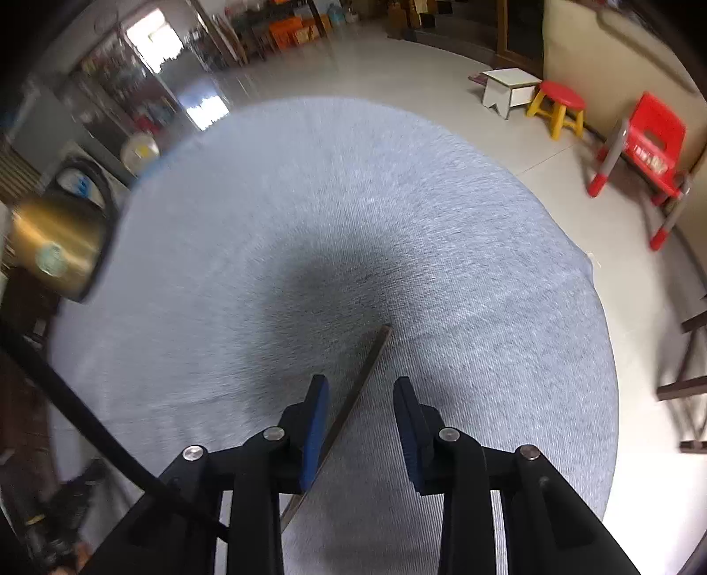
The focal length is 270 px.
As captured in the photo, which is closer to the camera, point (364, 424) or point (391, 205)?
point (364, 424)

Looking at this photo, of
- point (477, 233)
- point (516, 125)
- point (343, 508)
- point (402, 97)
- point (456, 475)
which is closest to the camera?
point (456, 475)

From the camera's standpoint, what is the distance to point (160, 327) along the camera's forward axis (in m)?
0.219

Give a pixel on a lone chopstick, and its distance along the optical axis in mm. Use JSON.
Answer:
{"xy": [358, 389], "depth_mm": 161}

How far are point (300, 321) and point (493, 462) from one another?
0.481 ft

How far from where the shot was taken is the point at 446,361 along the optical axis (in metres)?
0.154

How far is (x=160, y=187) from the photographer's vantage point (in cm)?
31.7

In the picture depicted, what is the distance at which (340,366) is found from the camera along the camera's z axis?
16.8 cm

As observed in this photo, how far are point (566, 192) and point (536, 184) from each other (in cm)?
14.1

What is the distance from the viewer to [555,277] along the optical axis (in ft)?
0.495

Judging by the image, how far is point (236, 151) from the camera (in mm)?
280

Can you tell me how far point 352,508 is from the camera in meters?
0.137

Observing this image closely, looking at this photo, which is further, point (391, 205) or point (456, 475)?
point (391, 205)

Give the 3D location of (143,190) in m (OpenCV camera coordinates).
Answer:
(-0.391, -0.220, 0.342)

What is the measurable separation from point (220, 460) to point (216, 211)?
257 millimetres

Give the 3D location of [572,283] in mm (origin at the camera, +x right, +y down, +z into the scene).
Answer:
(152, -20, 147)

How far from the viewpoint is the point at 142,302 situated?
0.791 feet

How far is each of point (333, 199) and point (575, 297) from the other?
0.202m
